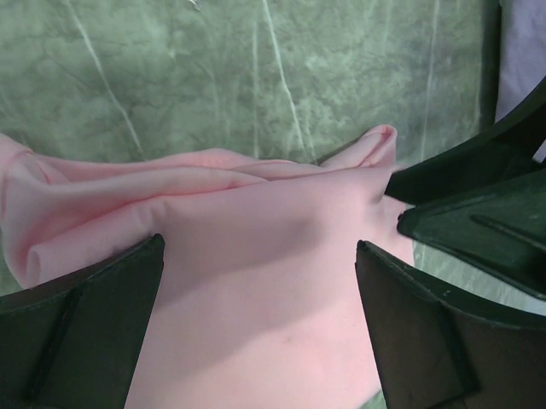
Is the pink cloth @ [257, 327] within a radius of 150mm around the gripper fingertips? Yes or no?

Yes.

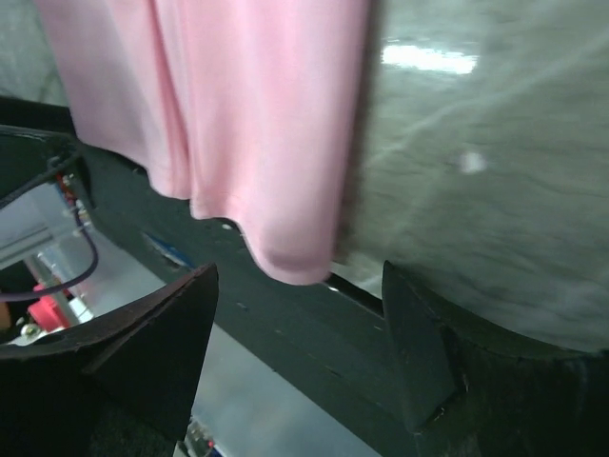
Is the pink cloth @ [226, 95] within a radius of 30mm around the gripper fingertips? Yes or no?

No.

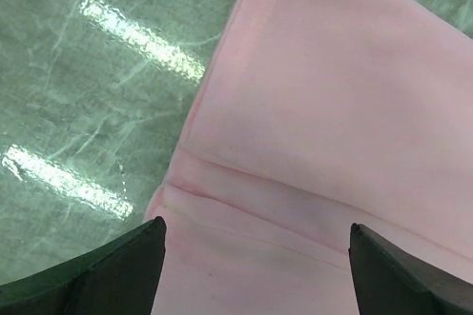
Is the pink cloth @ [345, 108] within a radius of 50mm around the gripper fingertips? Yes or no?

No.

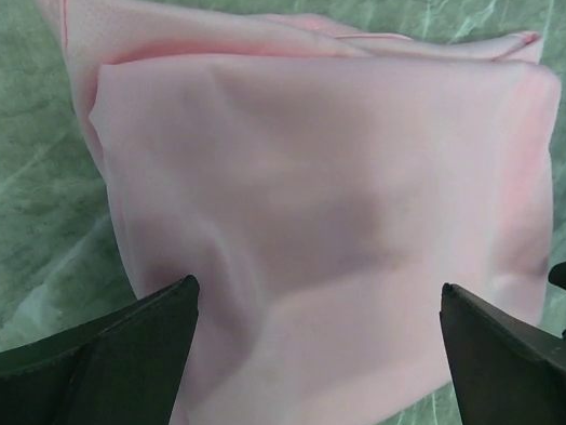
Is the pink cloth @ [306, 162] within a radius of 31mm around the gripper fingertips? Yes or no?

No.

